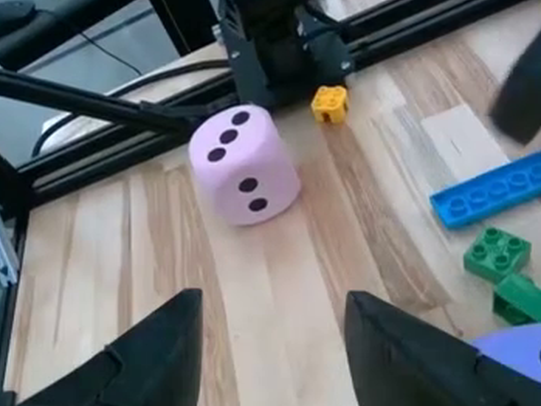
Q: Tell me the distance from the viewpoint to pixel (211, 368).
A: Approx. 39.7 cm.
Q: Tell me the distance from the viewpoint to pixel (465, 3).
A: Approx. 54.8 cm.
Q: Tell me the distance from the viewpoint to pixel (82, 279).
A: Approx. 50.4 cm.
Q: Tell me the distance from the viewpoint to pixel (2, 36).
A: Approx. 79.3 cm.
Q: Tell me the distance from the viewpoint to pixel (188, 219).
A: Approx. 50.8 cm.
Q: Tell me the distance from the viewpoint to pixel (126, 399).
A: Approx. 5.9 cm.
